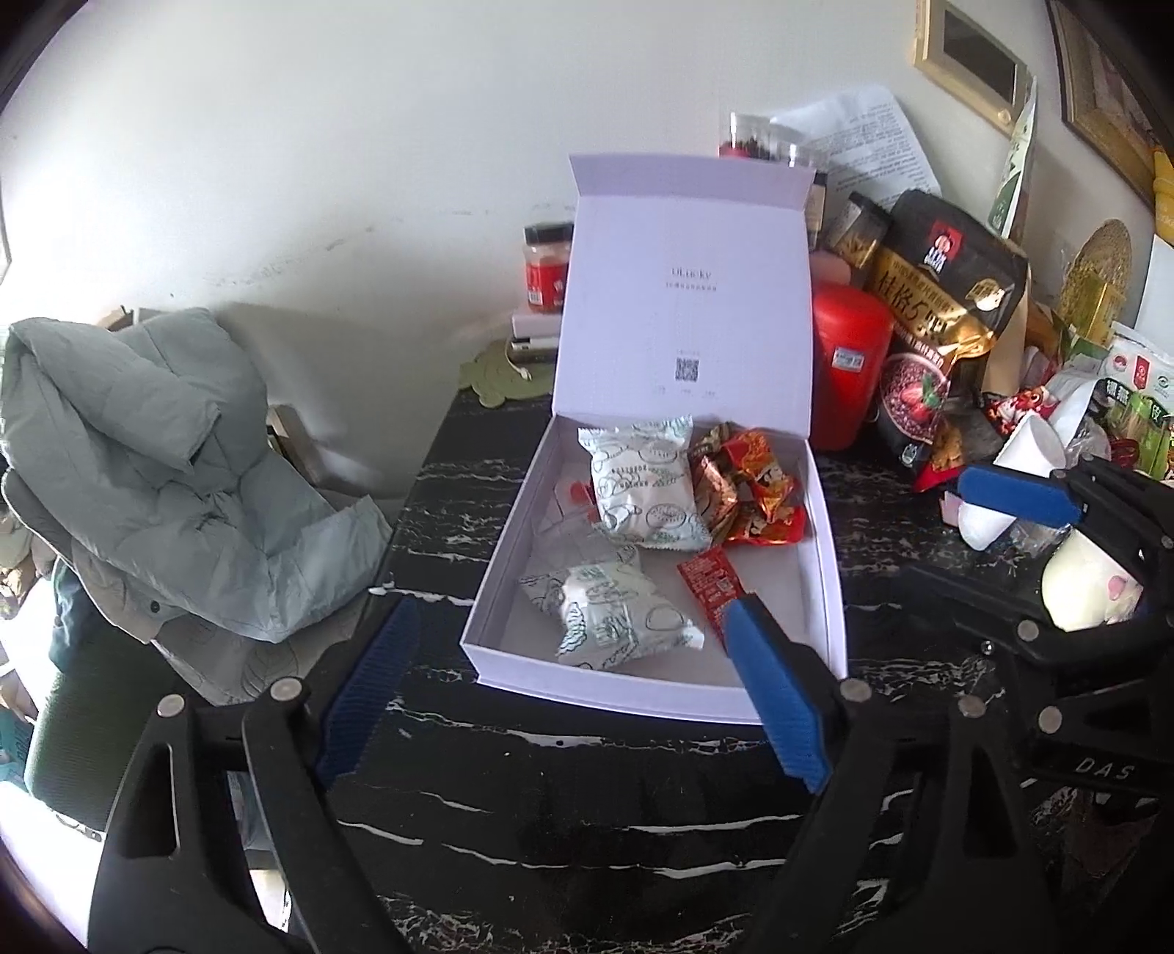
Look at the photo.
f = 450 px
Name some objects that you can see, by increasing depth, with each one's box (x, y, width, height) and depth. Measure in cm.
white snack packet: [556, 563, 148, 107], 24.5 cm
red snack packet: [677, 547, 68, 100], 30.3 cm
white snack packet: [579, 417, 133, 133], 31.6 cm
red plastic canister: [811, 283, 83, 168], 32.4 cm
red snack packet: [723, 429, 73, 92], 32.4 cm
red snack packet: [726, 503, 80, 43], 32.5 cm
white cardboard box: [462, 156, 385, 568], 36.5 cm
red jar: [525, 222, 48, 91], 47.2 cm

